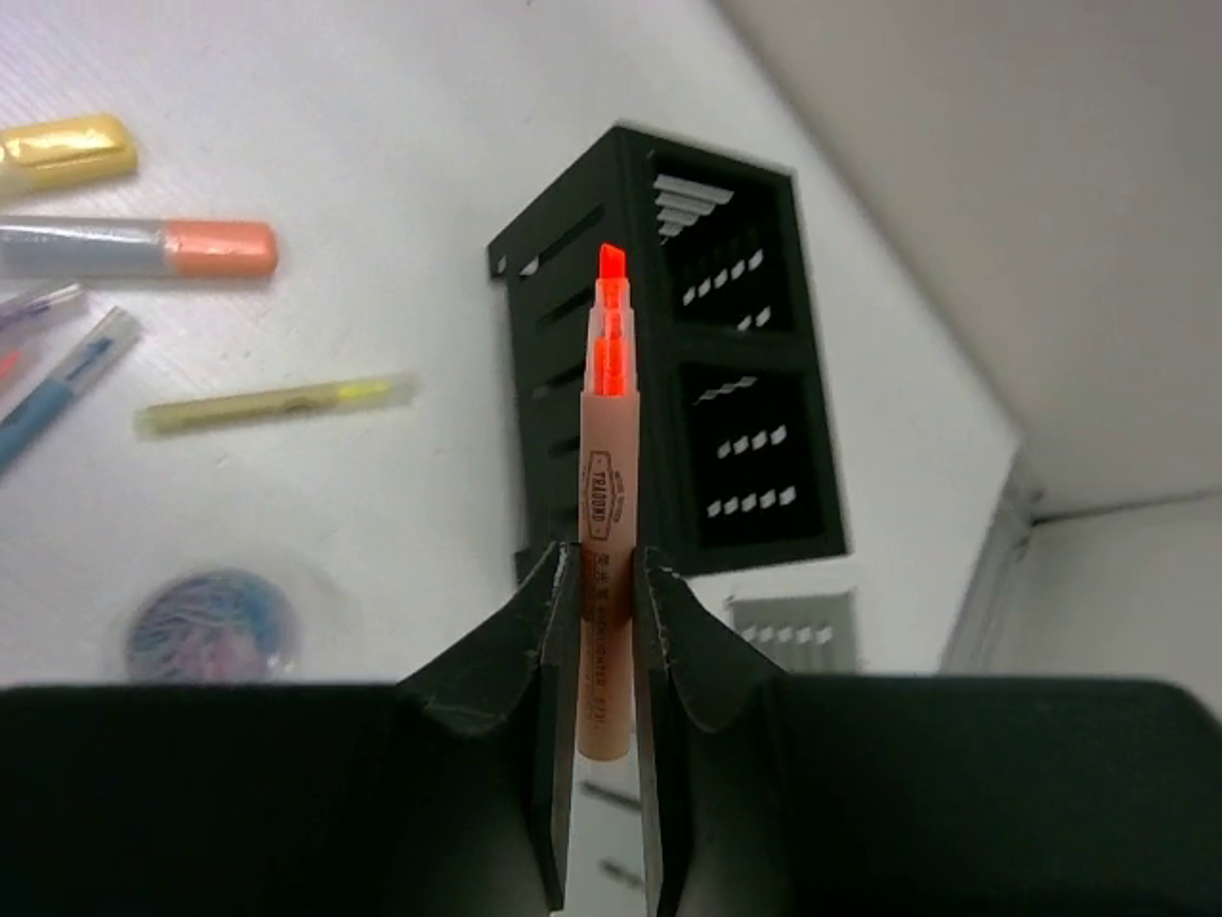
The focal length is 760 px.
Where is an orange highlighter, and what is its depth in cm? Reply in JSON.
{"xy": [608, 396], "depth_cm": 13.4}
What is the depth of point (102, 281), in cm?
30.6
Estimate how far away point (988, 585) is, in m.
0.652
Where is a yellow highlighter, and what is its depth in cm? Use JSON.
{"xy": [392, 390], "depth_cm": 36.7}
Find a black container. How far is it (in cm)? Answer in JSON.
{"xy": [739, 491], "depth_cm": 37.6}
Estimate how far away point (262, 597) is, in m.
0.278
